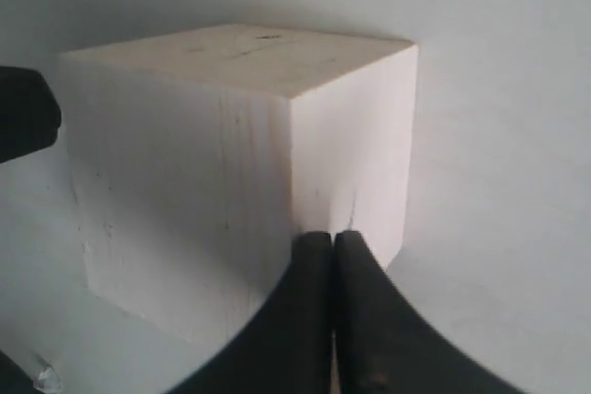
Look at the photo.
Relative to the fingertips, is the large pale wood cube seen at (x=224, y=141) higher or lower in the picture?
The large pale wood cube seen at (x=224, y=141) is higher in the picture.
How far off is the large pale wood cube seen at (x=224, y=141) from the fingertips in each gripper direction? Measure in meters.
To land the fingertips on the large pale wood cube, translate the gripper 0.025 m to the left, 0.030 m up and 0.009 m forward.
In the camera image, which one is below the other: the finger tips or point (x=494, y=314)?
Point (x=494, y=314) appears below the finger tips in the camera image.
